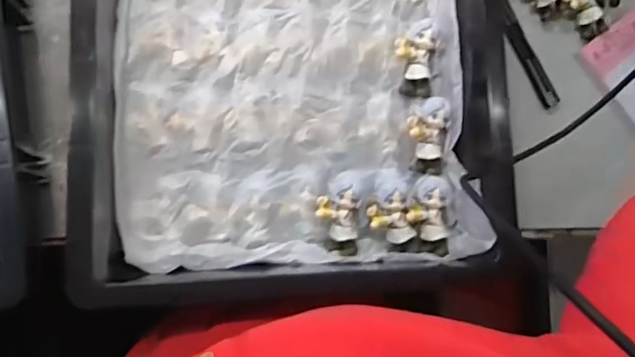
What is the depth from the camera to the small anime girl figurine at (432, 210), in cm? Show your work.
Edge pixels: (432, 175), (427, 252)
Actual size across the view ≈ 6.1 cm
Apparent size = sqrt((432 - 427)^2 + (252 - 175)^2) = 77 px
Focal length ≈ 520 px
Distance from the camera = focal length * actual size / apparent size = 520 * 6.1 / 77 = 41.2 cm
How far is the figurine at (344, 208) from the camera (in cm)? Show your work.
Edge pixels: (351, 170), (341, 255)
Actual size across the view ≈ 6.8 cm
Apparent size = sqrt((351 - 341)^2 + (255 - 170)^2) = 86 px
Distance from the camera = focal length * actual size / apparent size = 520 * 6.8 / 86 = 41.1 cm
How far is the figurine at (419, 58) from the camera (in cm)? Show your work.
Edge pixels: (424, 18), (424, 98)
Actual size across the view ≈ 6.6 cm
Apparent size = 98 - 18 = 80 px
Distance from the camera = focal length * actual size / apparent size = 520 * 6.6 / 80 = 42.9 cm
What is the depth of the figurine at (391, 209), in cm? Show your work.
Edge pixels: (382, 168), (398, 252)
Actual size across the view ≈ 6.7 cm
Apparent size = sqrt((398 - 382)^2 + (252 - 168)^2) = 86 px
Distance from the camera = focal length * actual size / apparent size = 520 * 6.7 / 86 = 40.5 cm
